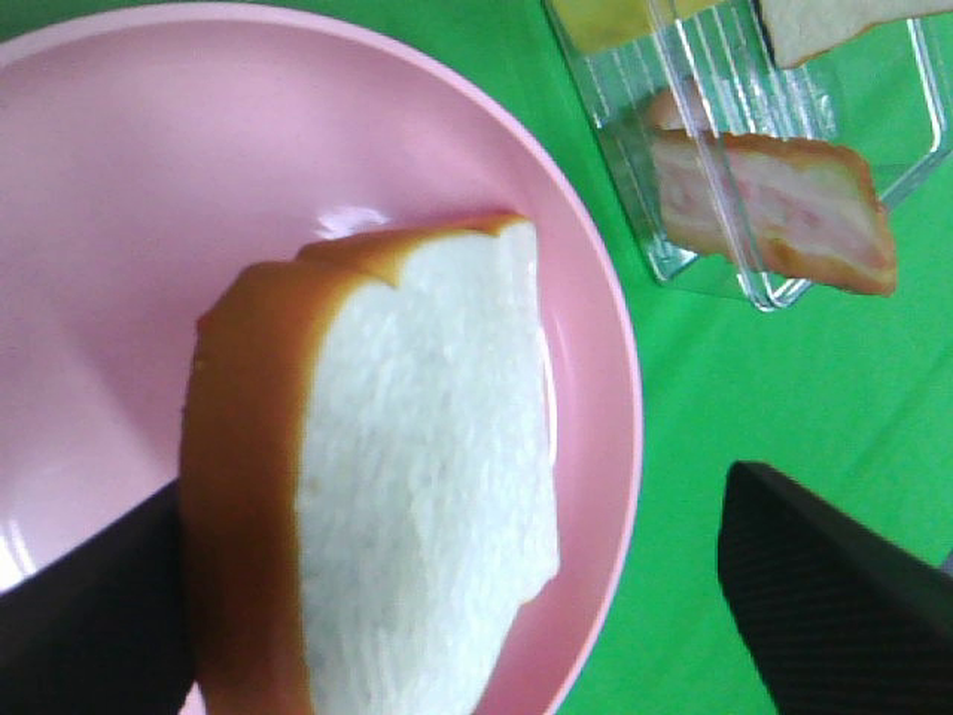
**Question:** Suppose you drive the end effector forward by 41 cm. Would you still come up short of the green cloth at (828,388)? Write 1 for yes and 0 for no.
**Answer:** 0

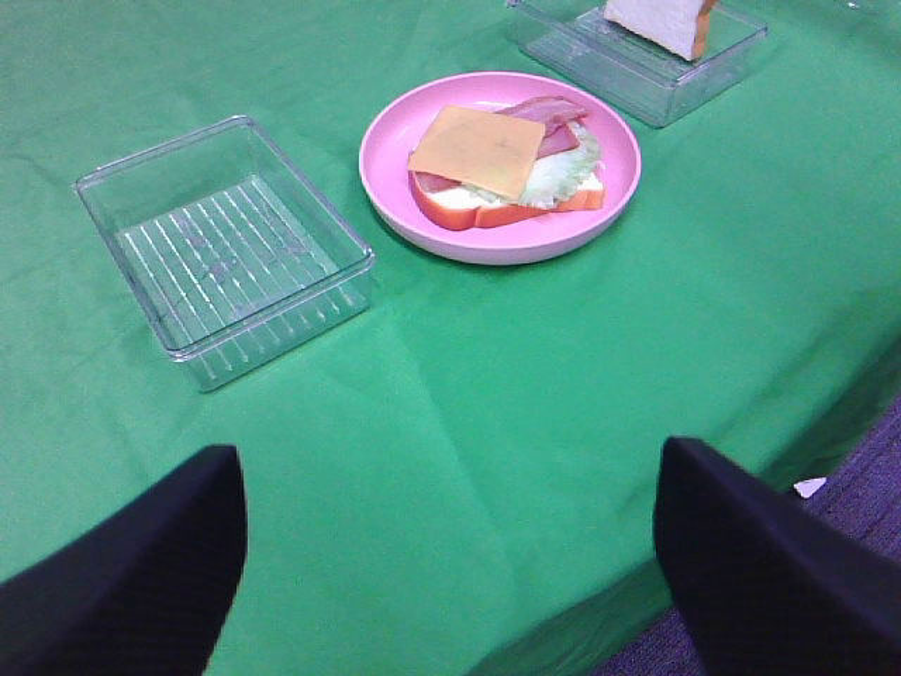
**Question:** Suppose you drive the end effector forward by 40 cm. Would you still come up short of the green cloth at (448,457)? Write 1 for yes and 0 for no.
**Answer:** 0

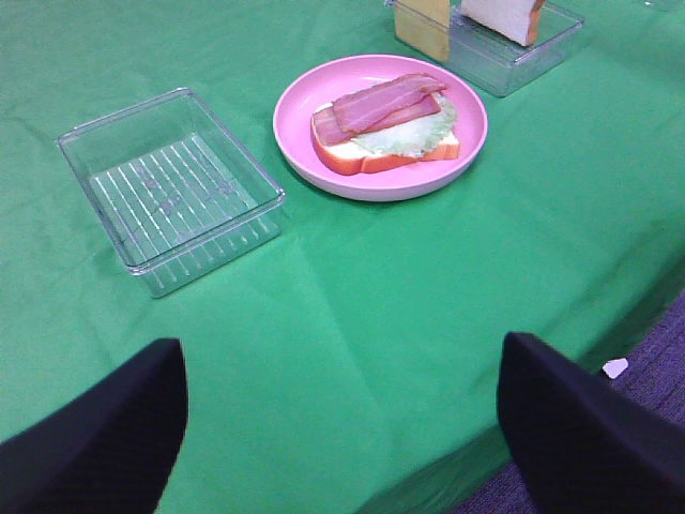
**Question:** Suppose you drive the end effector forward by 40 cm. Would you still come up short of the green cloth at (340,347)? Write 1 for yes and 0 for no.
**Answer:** 0

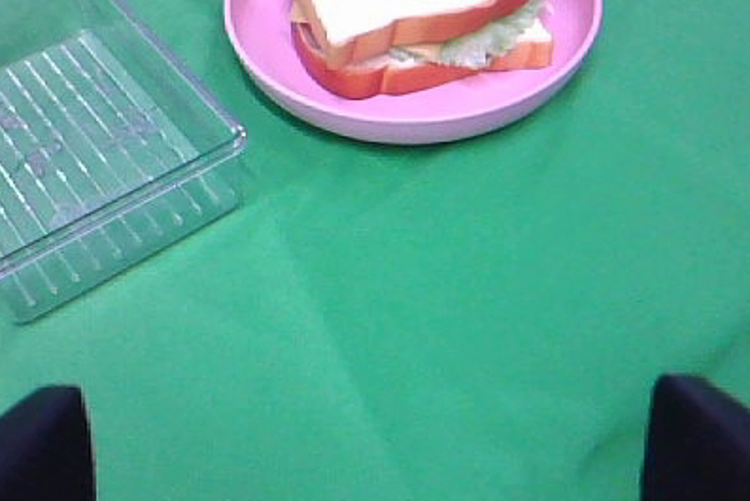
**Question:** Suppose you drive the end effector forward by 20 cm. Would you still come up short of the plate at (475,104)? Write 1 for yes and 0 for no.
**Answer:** 1

